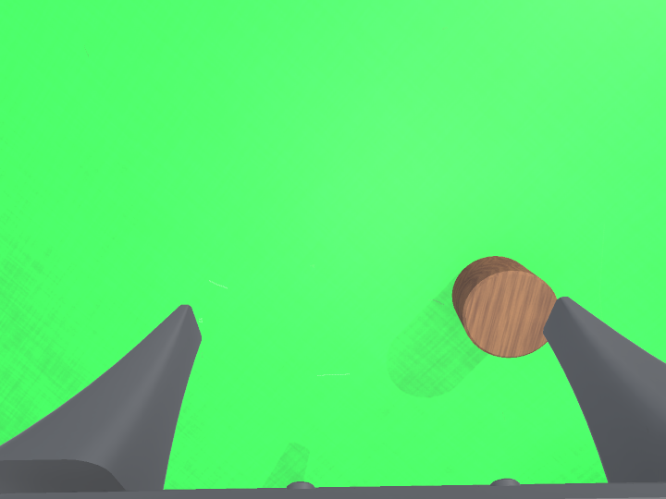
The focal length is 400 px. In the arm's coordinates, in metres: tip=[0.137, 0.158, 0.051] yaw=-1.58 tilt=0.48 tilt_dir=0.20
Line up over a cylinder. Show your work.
Cylinder: at (502, 306)
Spot straight below the gripper: (375, 254)
Offset right in the picture ≈ 0.054 m
Offset up in the picture ≈ -0.017 m
Picture right, in the arm's axes = (cos(yaw), sin(yaw)) = (cos(-1.58), sin(-1.58)) = (-0.009, -1.000)
Picture up, in the arm's axes = (-sin(yaw), cos(yaw)) = (1.000, -0.009)
Move = offset right × picture right + offset up × picture up = 0.054 × (-0.009, -1.000) + (-0.017) × (1.000, -0.009) = (-0.017, -0.054) m
New position = tip + move = (0.137, 0.158) + (-0.017, -0.054) = (0.120, 0.104) m
Length of the move = √((-0.017)² + (-0.054)²) = 0.057 m
Lined up to begin with (within 0.02 m)? 0.057 ≥ 0.02, so no
